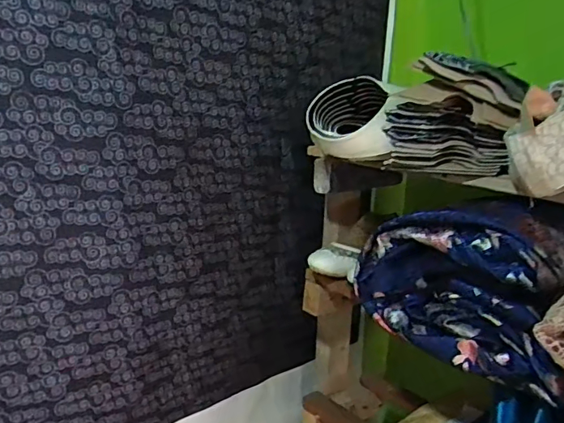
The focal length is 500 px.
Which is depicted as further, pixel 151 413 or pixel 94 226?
pixel 151 413

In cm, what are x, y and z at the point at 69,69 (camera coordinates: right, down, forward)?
(-25.8, -17.2, 61.2)

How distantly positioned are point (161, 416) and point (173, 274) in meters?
0.236

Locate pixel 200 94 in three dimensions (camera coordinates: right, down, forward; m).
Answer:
(-0.121, -0.174, 0.748)

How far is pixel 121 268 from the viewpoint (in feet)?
2.308

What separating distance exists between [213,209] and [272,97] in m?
0.210

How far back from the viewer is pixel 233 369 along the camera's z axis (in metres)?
0.904

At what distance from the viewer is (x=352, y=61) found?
92.8cm

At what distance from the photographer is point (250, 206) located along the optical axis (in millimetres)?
859

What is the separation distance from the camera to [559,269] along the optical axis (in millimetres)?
553

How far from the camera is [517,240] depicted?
0.570m

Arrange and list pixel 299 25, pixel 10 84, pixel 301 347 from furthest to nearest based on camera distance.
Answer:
pixel 301 347 → pixel 299 25 → pixel 10 84

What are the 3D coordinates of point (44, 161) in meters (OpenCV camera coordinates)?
(-0.290, -0.061, 0.618)

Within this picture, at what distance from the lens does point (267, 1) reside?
790 millimetres

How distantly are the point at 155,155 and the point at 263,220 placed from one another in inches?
9.64

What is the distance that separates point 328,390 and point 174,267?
0.423 metres

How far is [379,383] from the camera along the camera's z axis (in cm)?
98.0

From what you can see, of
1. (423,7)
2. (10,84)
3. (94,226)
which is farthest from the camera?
(423,7)

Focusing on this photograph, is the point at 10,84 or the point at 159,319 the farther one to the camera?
the point at 159,319

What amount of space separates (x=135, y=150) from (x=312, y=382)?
1.939 ft

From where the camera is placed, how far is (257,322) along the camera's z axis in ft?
3.010

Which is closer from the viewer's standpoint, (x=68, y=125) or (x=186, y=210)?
(x=68, y=125)

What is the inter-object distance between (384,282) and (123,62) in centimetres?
45.1
